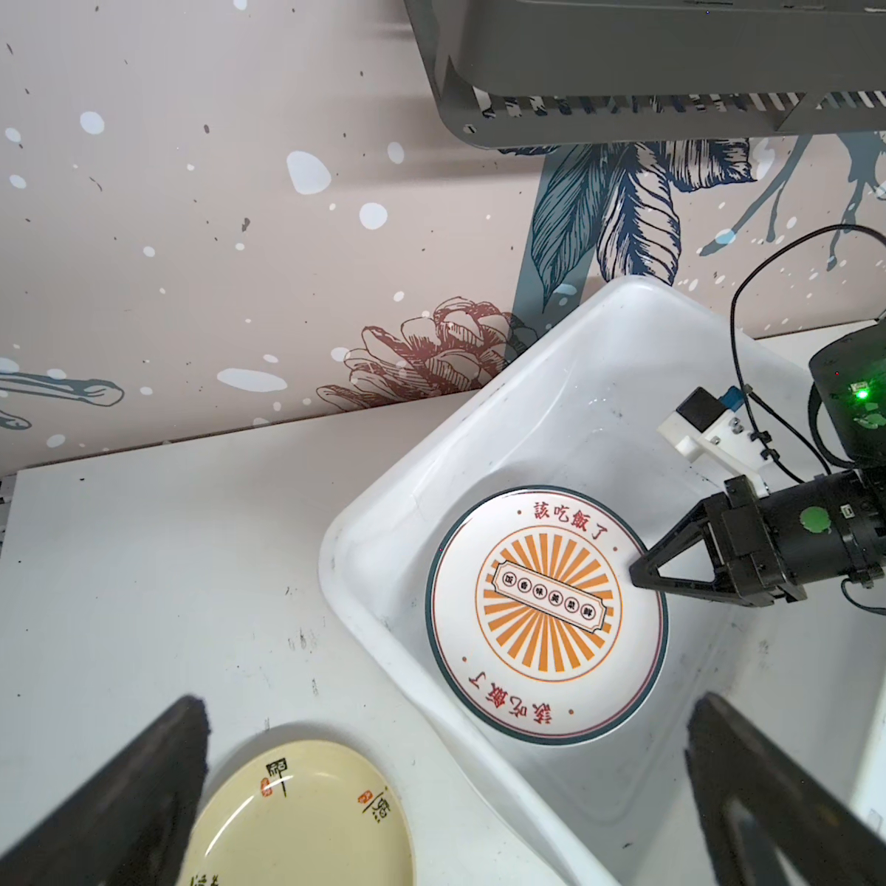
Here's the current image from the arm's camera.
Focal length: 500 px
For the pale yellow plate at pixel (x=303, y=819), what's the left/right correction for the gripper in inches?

left: 3.7

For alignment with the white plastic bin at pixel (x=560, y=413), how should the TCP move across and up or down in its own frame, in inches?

right: 4.8, down: 4.9

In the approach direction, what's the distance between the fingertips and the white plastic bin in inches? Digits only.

15.9

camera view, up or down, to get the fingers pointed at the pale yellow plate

down

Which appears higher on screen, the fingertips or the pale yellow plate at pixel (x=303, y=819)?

the fingertips

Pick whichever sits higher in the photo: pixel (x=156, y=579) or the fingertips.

pixel (x=156, y=579)

